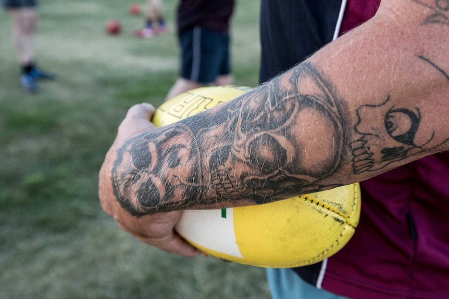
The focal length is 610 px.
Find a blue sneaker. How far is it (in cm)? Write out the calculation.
Pixel: (41, 74)
Opposite edges: (29, 71), (54, 78)
Apparent span = sqrt((54 - 29)^2 + (78 - 71)^2) = 26 px
Real span ≈ 20.9 cm
Depth = focal length * real span / apparent span = 610 * 20.9 / 26 = 490.3 cm
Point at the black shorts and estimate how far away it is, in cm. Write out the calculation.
Pixel: (203, 54)
Opposite edges: (199, 26), (209, 82)
Apparent span = sqrt((209 - 199)^2 + (82 - 26)^2) = 57 px
Real span ≈ 34.5 cm
Depth = focal length * real span / apparent span = 610 * 34.5 / 57 = 369.2 cm
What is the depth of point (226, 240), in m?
1.365
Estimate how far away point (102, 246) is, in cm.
267.6
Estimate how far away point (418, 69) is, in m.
0.983
